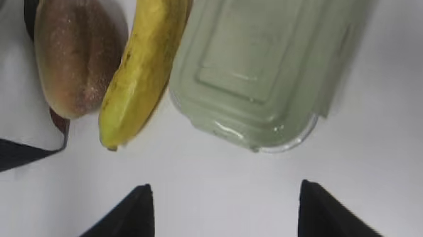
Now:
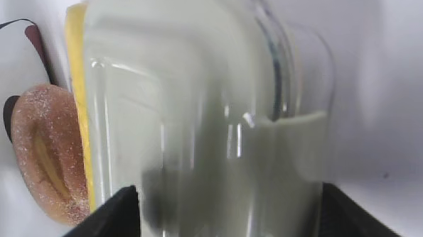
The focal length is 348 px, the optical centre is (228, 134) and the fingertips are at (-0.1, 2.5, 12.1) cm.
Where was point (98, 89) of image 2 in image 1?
out of view
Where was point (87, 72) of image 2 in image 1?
out of view
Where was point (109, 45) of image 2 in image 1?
out of view
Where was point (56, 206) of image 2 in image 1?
[73, 83]
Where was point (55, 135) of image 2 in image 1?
[93, 22]
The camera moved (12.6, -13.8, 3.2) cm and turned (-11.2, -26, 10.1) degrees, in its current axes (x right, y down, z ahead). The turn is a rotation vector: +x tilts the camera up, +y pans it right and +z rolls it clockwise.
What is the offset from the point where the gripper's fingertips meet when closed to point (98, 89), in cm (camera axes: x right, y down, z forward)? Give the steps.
Same point in image 1: out of view, so can't triangulate
Estimated depth: about 13.3 cm
Right of the camera = (x - centre x) * depth / focal length = (98 - 228) * 13.3 / 348 = -5.0 cm
Down from the camera = (y - centre y) * depth / focal length = (89 - 134) * 13.3 / 348 = -1.7 cm
From the fingertips = (right, down, depth) - fingertips = (-5.0, -1.7, 13.3) - (-0.1, 2.5, 12.1) = (-4.9, -4.2, 1.2) cm
Between the fingers? no
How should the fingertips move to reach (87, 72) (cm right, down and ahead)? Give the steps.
Same point in image 1: out of view, so can't triangulate
Estimated depth: about 13.6 cm
Right of the camera = (x - centre x) * depth / focal length = (87 - 228) * 13.6 / 348 = -5.5 cm
Down from the camera = (y - centre y) * depth / focal length = (72 - 134) * 13.6 / 348 = -2.4 cm
From the fingertips = (right, down, depth) - fingertips = (-5.5, -2.4, 13.6) - (-0.1, 2.5, 12.1) = (-5.4, -4.9, 1.5) cm
Between the fingers? no
